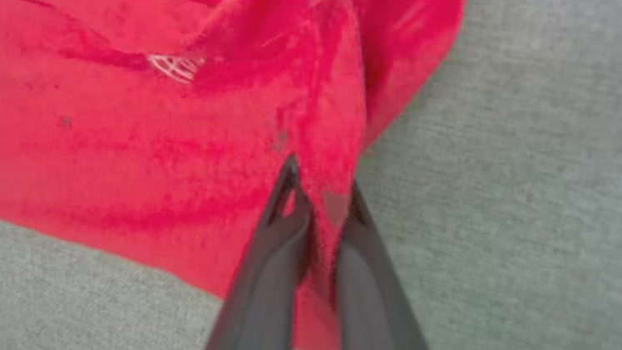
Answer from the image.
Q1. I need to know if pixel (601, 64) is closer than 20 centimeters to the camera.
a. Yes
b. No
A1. a.

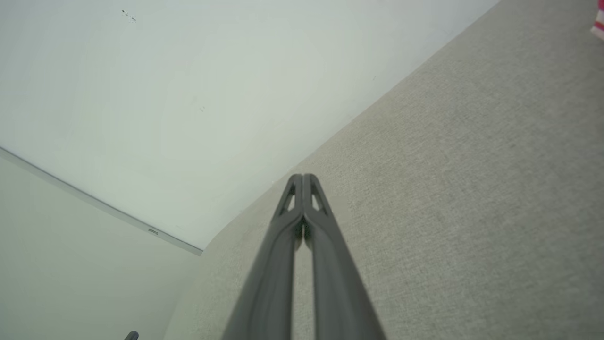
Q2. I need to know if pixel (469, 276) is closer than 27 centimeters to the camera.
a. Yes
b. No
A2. a.

